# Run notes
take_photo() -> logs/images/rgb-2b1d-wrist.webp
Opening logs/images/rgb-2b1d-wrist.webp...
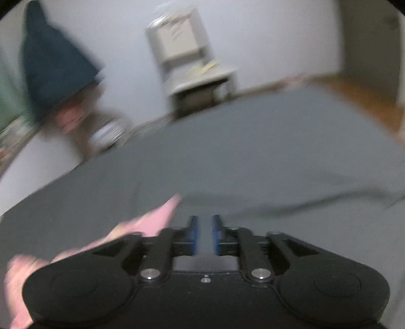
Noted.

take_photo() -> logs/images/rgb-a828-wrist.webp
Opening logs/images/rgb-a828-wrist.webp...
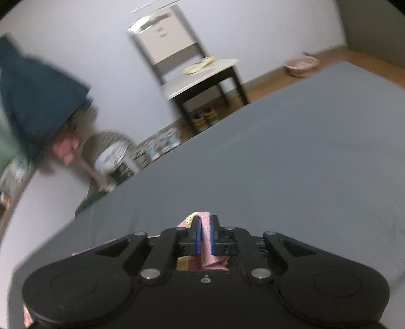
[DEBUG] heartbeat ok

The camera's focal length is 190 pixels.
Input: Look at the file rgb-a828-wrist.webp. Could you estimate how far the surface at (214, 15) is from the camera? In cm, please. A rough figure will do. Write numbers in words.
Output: Ninety-nine centimetres
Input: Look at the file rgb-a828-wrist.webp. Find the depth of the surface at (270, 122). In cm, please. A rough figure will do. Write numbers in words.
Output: Thirty centimetres
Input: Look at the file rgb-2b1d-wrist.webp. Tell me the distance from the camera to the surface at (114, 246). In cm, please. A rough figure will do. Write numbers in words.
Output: Seven centimetres
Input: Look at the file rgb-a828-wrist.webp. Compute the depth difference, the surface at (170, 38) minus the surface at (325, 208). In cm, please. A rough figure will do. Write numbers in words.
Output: Eighty-five centimetres
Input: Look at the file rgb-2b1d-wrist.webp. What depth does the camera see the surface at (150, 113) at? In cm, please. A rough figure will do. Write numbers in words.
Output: One hundred fifty-eight centimetres
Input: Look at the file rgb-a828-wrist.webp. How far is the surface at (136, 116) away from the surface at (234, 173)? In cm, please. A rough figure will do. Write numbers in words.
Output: One hundred thirty-four centimetres
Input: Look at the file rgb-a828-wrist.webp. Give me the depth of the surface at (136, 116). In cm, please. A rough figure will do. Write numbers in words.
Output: One hundred thirty-seven centimetres
